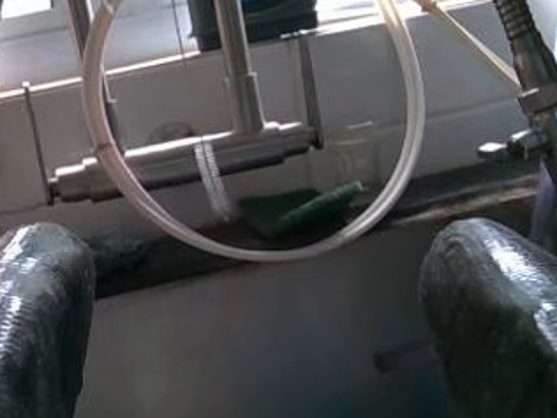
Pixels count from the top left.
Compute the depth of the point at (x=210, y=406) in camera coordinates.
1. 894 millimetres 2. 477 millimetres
2.
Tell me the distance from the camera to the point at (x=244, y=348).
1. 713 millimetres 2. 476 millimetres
2.
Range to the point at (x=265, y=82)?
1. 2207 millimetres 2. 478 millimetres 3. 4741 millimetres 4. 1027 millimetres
2.
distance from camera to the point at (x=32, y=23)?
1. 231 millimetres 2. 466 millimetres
2.
